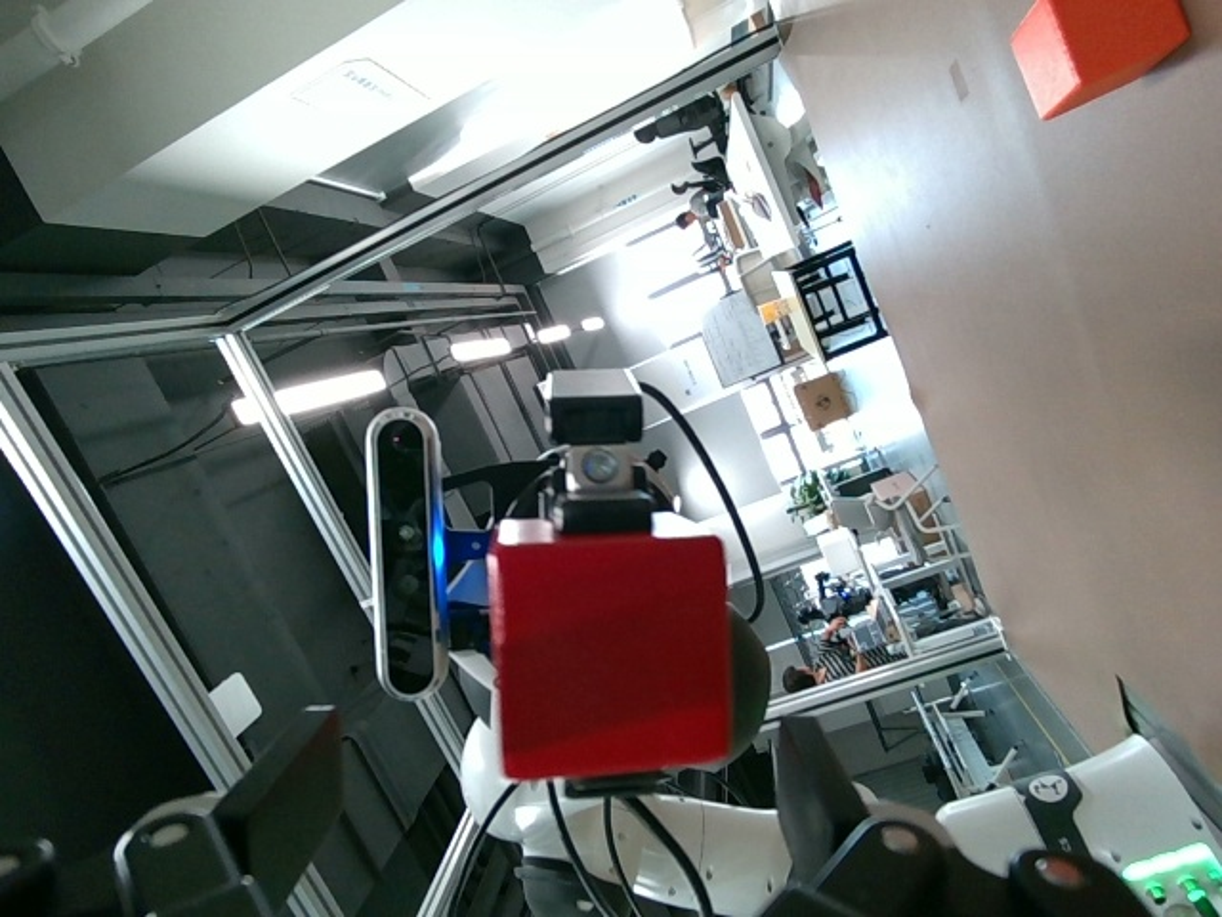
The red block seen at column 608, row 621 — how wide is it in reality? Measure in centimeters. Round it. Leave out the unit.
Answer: 5
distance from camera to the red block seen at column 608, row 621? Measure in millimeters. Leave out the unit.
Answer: 169
